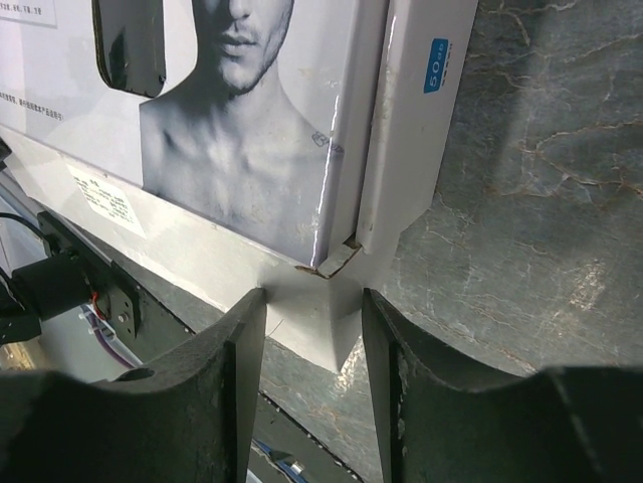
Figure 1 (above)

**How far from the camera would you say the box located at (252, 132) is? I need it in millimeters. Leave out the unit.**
120

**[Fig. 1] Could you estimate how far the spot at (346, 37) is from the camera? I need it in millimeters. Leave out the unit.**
95

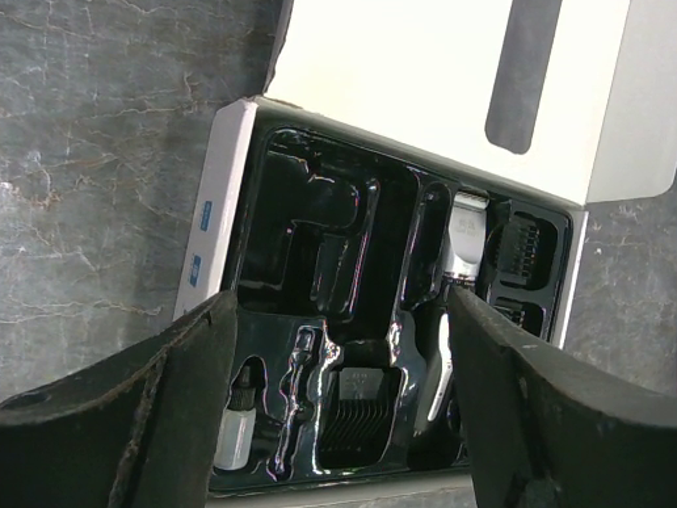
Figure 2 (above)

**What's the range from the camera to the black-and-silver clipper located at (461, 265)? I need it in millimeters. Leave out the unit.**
337

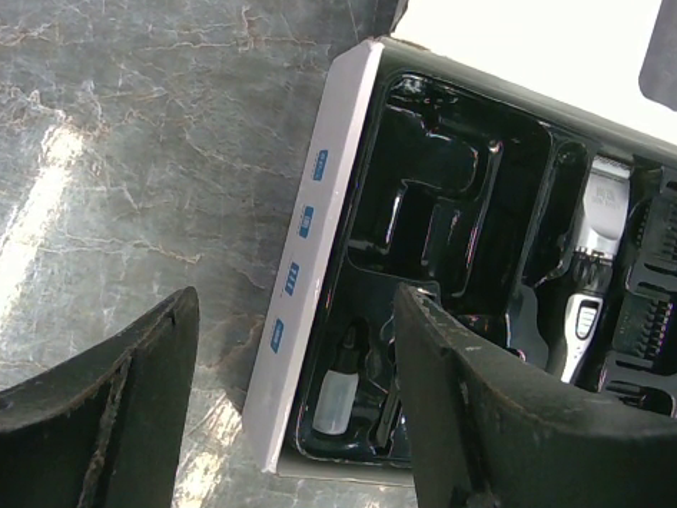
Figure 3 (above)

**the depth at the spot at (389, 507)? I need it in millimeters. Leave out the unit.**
364

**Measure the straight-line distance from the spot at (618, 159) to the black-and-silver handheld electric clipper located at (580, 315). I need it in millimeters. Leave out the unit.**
93

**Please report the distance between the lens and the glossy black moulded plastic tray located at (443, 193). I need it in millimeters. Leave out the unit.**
321

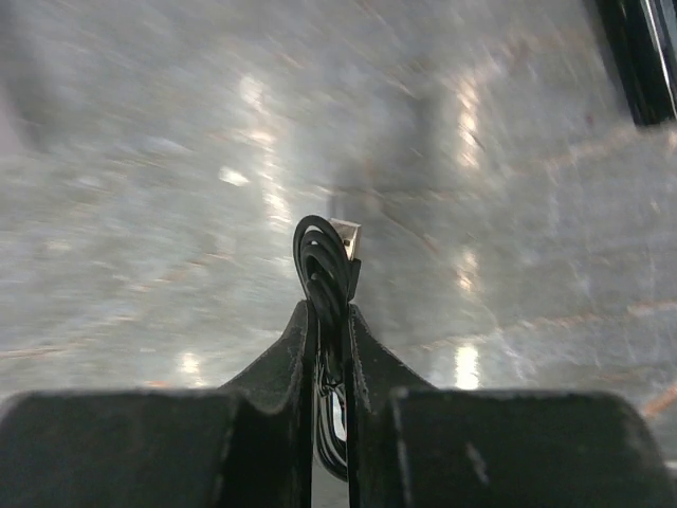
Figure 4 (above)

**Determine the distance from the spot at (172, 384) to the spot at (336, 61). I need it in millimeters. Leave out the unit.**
182

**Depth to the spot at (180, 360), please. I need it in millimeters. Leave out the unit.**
214

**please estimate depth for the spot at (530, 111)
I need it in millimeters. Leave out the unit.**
140

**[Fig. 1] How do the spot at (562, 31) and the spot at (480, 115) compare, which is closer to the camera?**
spot at (562, 31)

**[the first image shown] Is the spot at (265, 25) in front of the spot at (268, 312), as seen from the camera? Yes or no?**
yes

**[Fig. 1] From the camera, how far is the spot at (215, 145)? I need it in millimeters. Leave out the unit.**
131

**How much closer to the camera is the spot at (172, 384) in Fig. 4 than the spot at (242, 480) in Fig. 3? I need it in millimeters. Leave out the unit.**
102

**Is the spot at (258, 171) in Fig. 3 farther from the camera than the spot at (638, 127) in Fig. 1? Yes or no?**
yes

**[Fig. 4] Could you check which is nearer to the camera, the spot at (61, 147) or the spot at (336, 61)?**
spot at (336, 61)

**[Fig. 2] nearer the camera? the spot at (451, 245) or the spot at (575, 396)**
spot at (575, 396)

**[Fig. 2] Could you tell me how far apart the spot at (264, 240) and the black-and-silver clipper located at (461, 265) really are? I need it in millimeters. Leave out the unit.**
131

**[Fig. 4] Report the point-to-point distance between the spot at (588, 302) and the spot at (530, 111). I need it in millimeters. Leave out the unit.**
81

